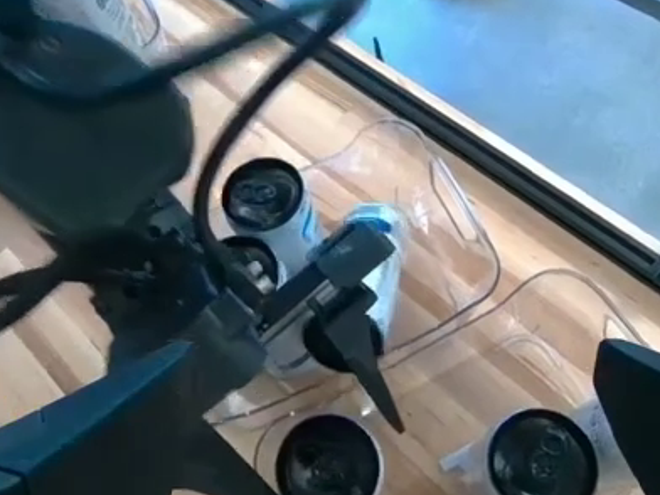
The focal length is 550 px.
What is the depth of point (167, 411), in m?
0.090
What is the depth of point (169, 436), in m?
0.091
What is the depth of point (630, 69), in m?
1.591
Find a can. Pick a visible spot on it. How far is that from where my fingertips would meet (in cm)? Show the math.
Where the fingertips would meet: at (406, 360), depth ~ 10.9 cm
Can: at (270, 214), depth ~ 34.4 cm
Forward = object depth - fingertip depth = 34.4 - 10.9 = 23.5 cm
Right of the fingertips ~ -6.3 cm
Down from the fingertips ~ -5.2 cm
Distance = sqrt(forward**2 + right**2 + down**2) = sqrt(23.5**2 + (-6.3)**2 + (-5.2)**2) = 24.9 cm
